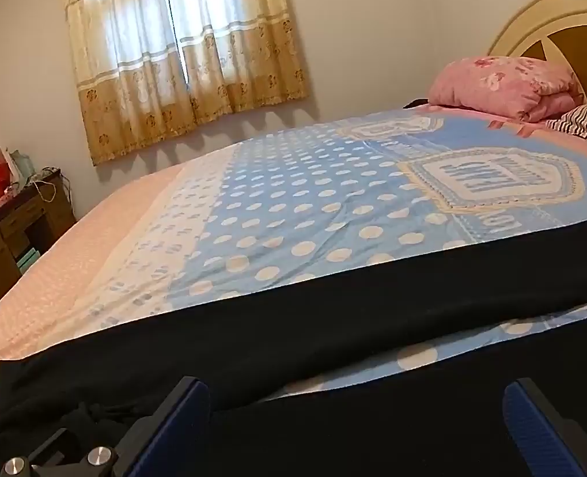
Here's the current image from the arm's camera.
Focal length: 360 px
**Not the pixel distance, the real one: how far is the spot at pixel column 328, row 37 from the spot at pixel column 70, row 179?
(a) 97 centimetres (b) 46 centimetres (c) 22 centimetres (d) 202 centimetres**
(d)

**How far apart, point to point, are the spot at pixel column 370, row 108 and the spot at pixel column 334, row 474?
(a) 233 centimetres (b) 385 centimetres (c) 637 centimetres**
(a)

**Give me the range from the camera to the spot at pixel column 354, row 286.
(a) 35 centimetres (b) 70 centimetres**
(a)

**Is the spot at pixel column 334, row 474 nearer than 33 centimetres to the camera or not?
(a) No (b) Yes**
(b)

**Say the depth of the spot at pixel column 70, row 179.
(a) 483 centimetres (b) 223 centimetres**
(b)

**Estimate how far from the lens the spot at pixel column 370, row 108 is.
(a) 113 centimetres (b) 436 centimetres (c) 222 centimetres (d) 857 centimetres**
(c)

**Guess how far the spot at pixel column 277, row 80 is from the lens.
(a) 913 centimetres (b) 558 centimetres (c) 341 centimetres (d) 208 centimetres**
(d)

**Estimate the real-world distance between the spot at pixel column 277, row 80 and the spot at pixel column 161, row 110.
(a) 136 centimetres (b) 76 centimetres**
(b)

